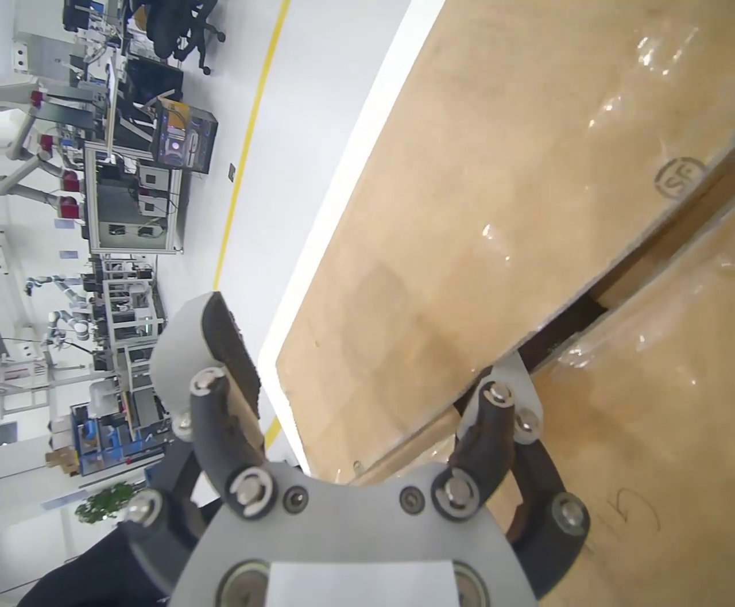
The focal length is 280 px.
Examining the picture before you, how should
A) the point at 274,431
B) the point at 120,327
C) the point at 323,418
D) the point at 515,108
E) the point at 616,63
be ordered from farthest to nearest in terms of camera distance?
the point at 120,327
the point at 274,431
the point at 323,418
the point at 515,108
the point at 616,63

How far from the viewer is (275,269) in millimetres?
1759

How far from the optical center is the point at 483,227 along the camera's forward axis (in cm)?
10.3

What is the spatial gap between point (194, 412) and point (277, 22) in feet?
7.415

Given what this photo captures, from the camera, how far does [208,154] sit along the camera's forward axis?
228.8 cm

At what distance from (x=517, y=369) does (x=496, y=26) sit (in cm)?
12.5

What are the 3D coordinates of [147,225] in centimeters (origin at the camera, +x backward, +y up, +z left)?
(-286.0, 86.8, 227.4)

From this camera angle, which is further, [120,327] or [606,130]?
[120,327]

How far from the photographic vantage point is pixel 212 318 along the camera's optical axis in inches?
4.09

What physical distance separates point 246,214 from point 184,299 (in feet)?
6.554

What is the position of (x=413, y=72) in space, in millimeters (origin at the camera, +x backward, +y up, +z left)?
(-118, 104, -25)

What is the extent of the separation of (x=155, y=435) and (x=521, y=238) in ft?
19.162

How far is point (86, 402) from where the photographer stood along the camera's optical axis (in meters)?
4.115

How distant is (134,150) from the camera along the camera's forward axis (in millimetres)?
2266

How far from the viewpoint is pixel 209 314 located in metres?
0.103

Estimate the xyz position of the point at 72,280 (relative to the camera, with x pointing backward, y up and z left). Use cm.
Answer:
(-418.8, 42.5, 465.8)

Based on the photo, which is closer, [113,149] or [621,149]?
[621,149]

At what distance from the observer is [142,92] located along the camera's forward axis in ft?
8.334

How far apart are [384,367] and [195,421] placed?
0.312ft

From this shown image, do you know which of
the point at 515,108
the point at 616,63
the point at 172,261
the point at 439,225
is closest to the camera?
the point at 616,63

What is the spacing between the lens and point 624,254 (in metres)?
0.074

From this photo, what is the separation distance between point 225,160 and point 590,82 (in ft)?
8.475

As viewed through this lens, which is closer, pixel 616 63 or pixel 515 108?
pixel 616 63
